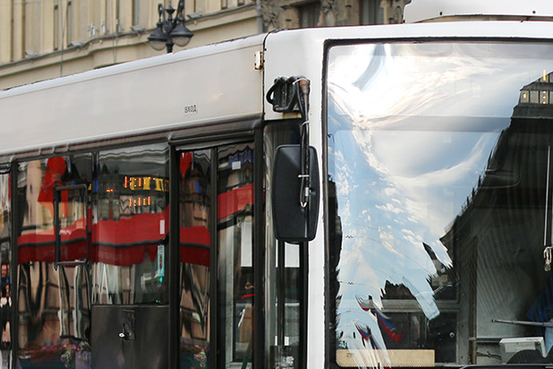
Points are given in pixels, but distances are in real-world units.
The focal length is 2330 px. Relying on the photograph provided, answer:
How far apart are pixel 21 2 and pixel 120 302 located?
201ft

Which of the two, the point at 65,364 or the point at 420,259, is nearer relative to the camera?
the point at 420,259

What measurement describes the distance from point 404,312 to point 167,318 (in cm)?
172

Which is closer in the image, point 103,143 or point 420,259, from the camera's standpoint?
point 420,259

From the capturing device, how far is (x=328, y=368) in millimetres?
9614

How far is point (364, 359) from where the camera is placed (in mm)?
9651

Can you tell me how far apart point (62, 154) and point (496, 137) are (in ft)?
11.0

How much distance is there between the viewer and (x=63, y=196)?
40.6ft

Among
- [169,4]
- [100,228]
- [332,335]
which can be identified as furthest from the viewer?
[169,4]

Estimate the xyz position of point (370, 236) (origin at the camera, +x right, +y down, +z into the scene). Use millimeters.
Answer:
(393, 217, 9680)

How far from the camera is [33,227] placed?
12804 mm

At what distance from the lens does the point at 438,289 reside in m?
9.66

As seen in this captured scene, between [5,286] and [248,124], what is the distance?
3293 mm

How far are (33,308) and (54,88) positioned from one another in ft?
3.95

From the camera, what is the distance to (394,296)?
9660 mm

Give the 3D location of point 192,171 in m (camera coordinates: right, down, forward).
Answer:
(-0.39, -0.06, 10.86)

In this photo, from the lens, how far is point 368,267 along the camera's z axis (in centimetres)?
967

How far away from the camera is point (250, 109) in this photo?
10256 millimetres

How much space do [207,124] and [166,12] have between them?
34.9 m

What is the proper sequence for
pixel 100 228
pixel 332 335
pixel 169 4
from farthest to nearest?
pixel 169 4 → pixel 100 228 → pixel 332 335

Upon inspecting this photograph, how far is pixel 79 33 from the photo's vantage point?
67.7 metres

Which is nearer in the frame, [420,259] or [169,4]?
[420,259]

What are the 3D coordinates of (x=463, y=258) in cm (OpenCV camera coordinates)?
(78, 31, 971)
